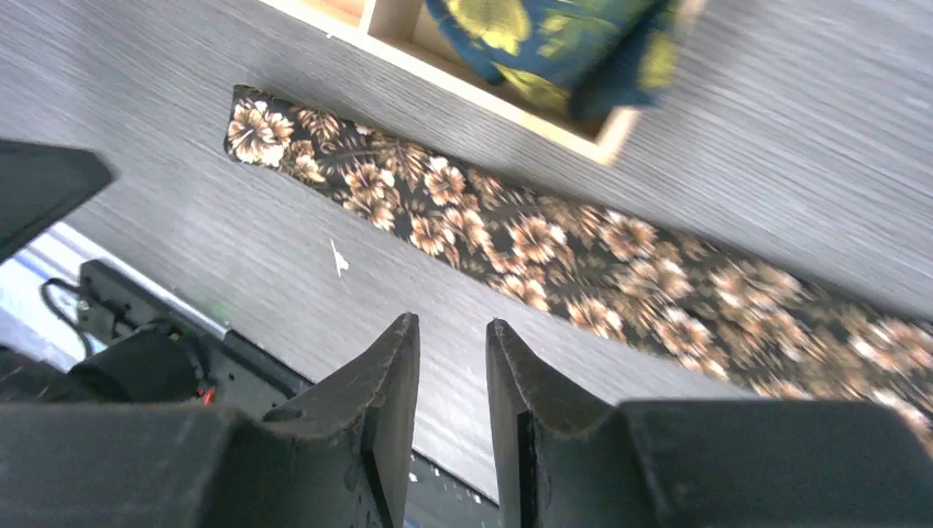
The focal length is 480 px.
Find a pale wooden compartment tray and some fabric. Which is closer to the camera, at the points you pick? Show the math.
Pale wooden compartment tray: pixel (386, 26), depth ≈ 20.4 cm
Fabric: pixel (666, 292), depth ≈ 22.9 cm
Compare the depths: 20.4 < 22.9
Answer: pale wooden compartment tray
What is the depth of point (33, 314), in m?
0.42
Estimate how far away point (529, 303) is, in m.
0.26
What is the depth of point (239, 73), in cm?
27.3
